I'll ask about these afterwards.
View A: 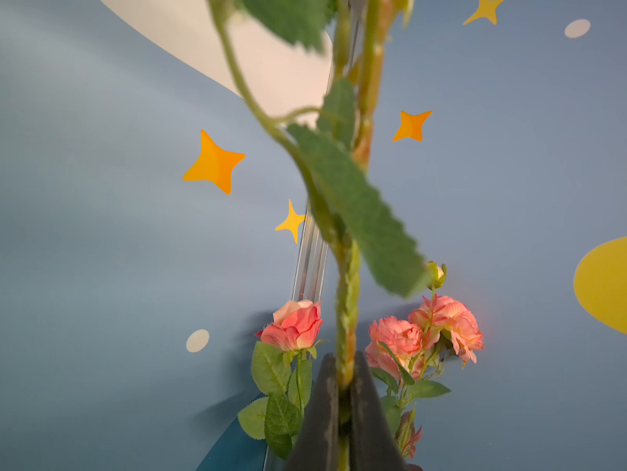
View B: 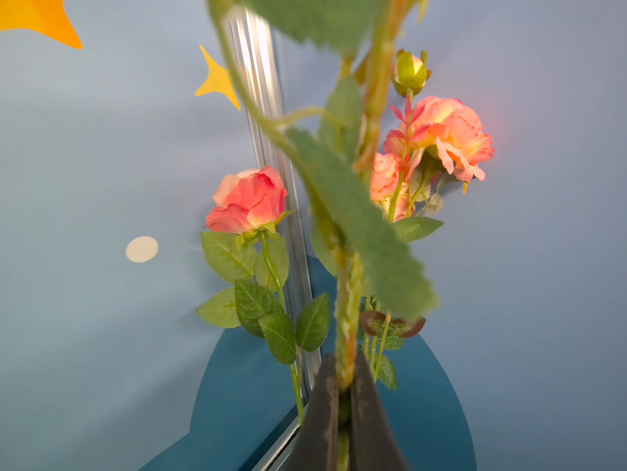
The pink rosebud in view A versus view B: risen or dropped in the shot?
dropped
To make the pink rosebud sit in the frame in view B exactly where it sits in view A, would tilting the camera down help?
no
